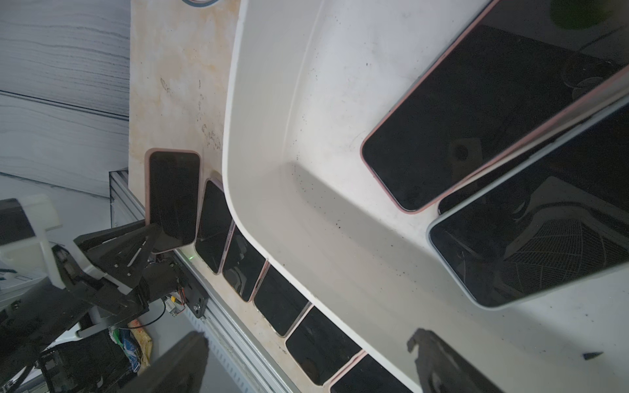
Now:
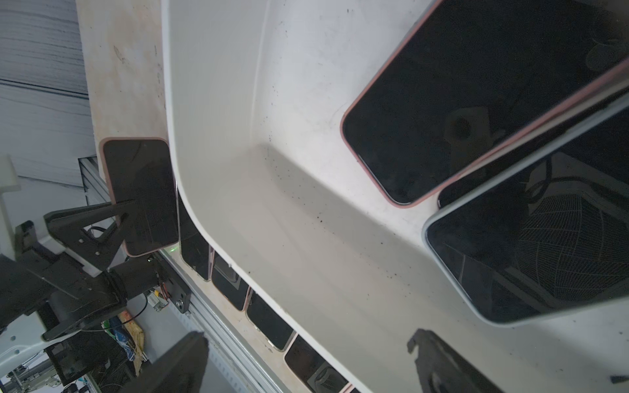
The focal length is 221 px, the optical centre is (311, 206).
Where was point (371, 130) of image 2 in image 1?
[385, 153]
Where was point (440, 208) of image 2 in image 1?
[440, 214]
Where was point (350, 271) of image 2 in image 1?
[365, 268]
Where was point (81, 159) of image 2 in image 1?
[111, 172]
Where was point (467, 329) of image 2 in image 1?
[466, 318]
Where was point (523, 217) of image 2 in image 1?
[503, 220]
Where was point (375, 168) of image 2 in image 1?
[388, 182]
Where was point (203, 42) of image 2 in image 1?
[259, 85]
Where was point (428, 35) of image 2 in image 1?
[428, 87]
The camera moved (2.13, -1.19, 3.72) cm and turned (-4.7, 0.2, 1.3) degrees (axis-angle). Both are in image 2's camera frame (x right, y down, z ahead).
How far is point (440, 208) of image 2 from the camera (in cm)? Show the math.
Same point in image 1: (440, 214)
Lens distortion: small
With the camera's turn undone = (440, 214) rotated by (4.7, -0.2, -1.3) degrees = (439, 193)
Shift in y = 193 - 208 = -15 px
Pixels from centre = 193 - 206 = -13 px
Depth = (focal length * move down - pixels from centre * move ahead) / shift = (221 * (-1.19) - (-13) * 3.72) / (-15) = (-262.99 - (-48.36)) / (-15) = -214.63 / (-15) = 14.3 cm
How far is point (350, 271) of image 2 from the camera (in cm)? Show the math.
Same point in image 1: (365, 268)
Lens distortion: small
With the camera's turn undone = (365, 268) rotated by (4.7, -0.2, -1.3) degrees = (364, 248)
Shift in y = 248 - 271 = -23 px
Pixels from centre = 248 - 206 = 42 px
Depth = (focal length * move down - pixels from centre * move ahead) / shift = (221 * (-1.19) - 42 * 3.72) / (-23) = (-262.99 - 156.24) / (-23) = -419.23 / (-23) = 18.2 cm
